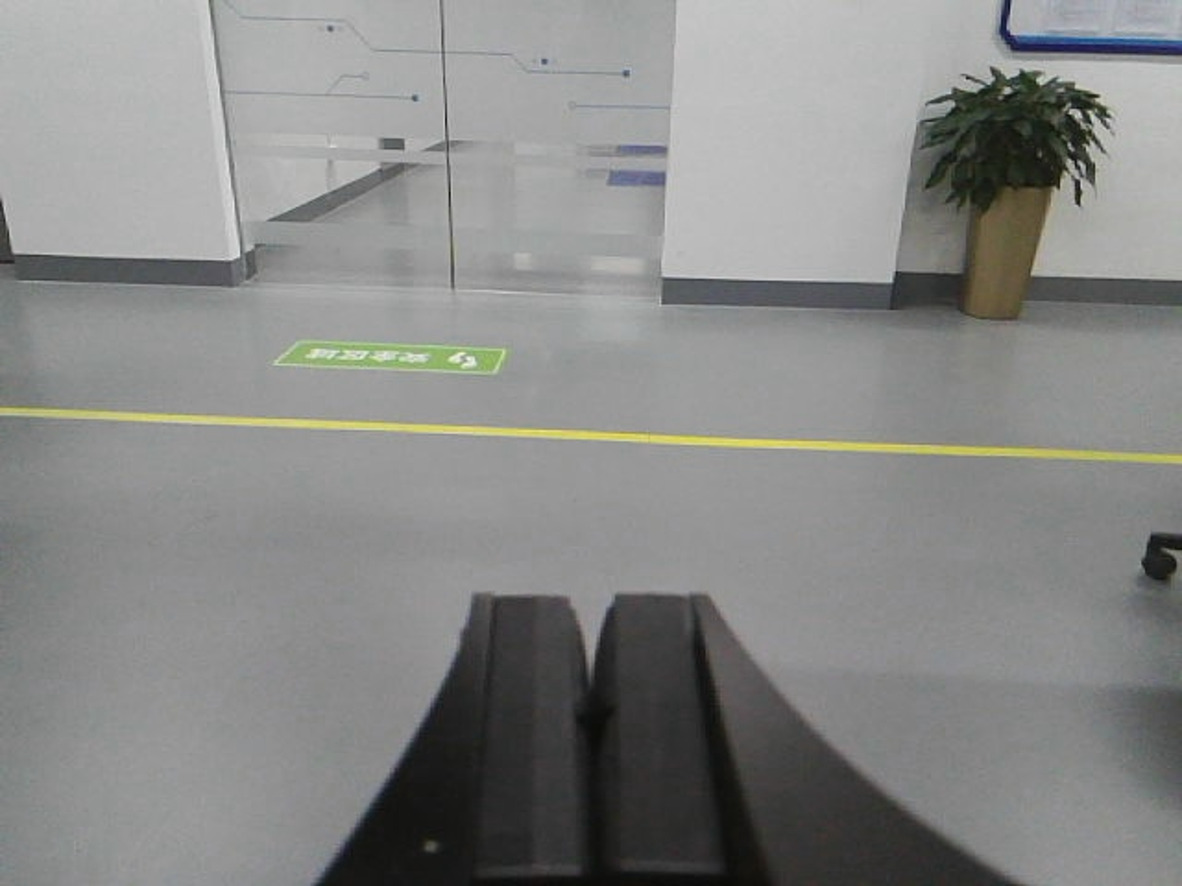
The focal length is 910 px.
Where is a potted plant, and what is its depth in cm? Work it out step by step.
Pixel: (1020, 133)
Opposite edges: (962, 306), (1032, 73)
Apparent size = √((1032 - 962)² + (306 - 73)²) = 243 px
Physical size ≈ 91.1 cm
Distance = focal length · physical size / apparent size = 910 · 91.1 / 243 = 341.2 cm
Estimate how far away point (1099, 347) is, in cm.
331.1
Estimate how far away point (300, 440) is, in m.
2.461
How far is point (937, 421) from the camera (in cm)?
264.9
